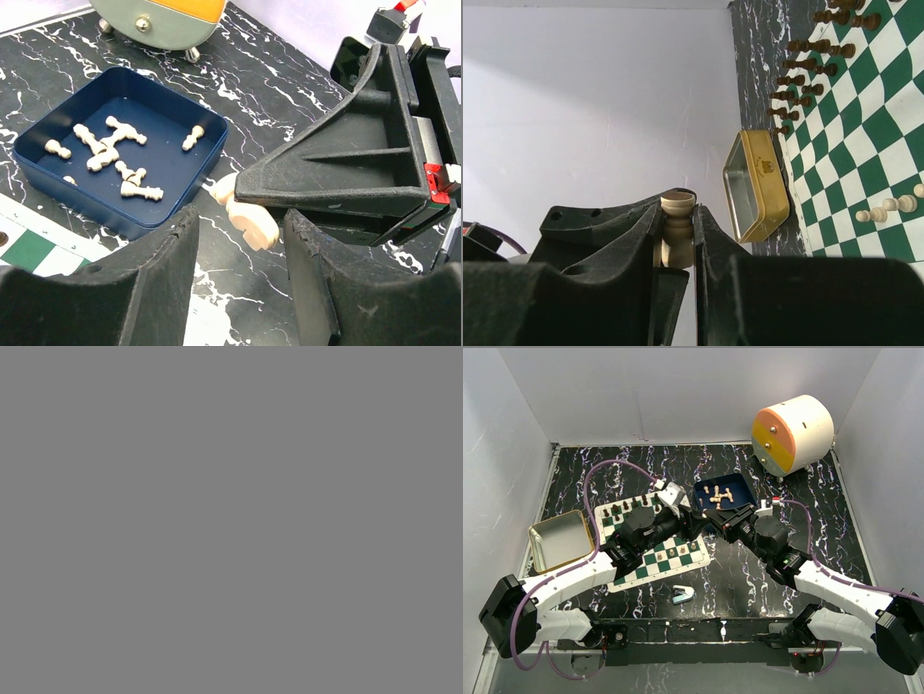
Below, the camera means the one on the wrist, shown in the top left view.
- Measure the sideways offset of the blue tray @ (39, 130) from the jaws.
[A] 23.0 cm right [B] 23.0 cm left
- [B]
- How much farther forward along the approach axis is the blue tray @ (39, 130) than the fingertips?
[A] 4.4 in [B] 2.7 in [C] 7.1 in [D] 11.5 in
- [C]
